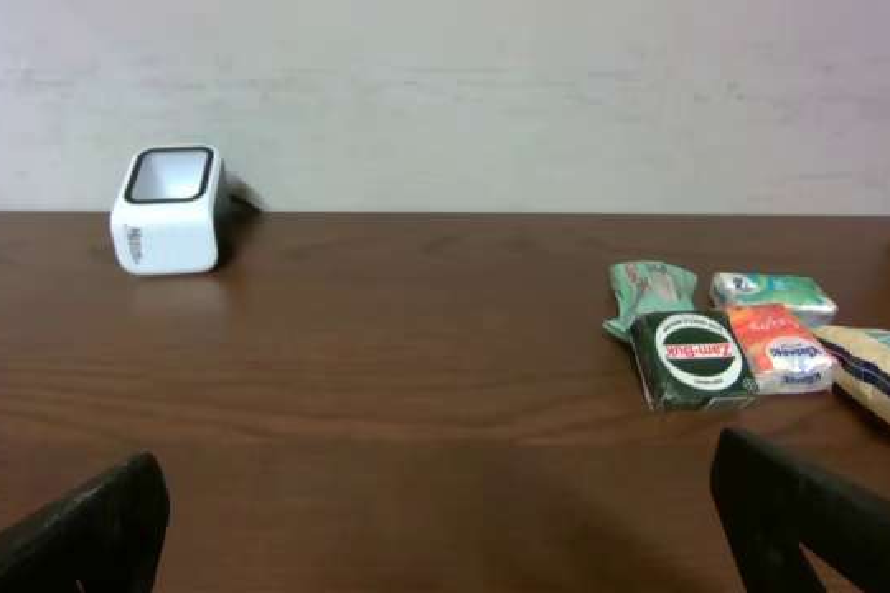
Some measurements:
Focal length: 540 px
[request] Quick check: fingertips to the dark green Zam-Buk pack at (x=696, y=373), along the approach axis, how far?
[reply] Approx. 21.4 cm.
[request] How far away from the fingertips is the teal packet at (x=655, y=285)?
[reply] Approx. 37.1 cm.
[request] does the gripper need to shift right to line up with the dark green Zam-Buk pack at (x=696, y=373)
Reply YES or NO.
[reply] YES.
